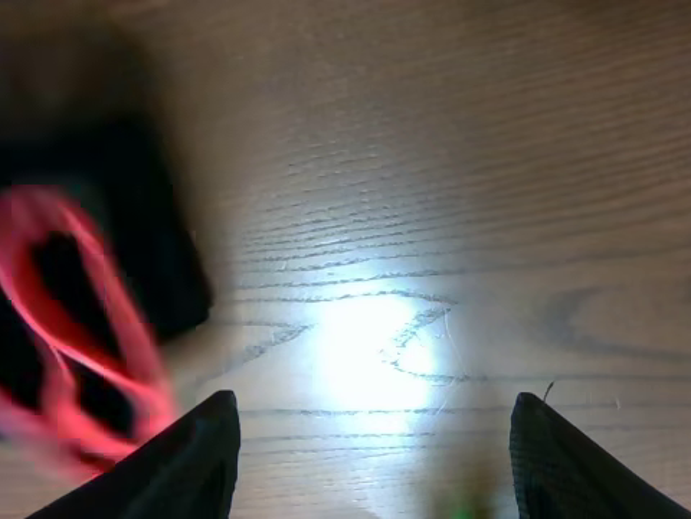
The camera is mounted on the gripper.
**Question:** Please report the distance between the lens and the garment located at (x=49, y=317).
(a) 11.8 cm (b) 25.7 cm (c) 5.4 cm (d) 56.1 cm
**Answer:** (b)

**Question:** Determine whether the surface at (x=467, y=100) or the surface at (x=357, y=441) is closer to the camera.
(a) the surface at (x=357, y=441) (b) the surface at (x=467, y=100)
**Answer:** (b)

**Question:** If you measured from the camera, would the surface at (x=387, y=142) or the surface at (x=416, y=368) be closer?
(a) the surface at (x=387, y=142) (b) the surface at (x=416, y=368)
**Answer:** (a)

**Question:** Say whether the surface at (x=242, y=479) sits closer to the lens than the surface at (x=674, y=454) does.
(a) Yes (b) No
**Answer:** (b)

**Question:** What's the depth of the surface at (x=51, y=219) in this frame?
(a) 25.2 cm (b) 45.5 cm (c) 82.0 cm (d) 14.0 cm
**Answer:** (a)

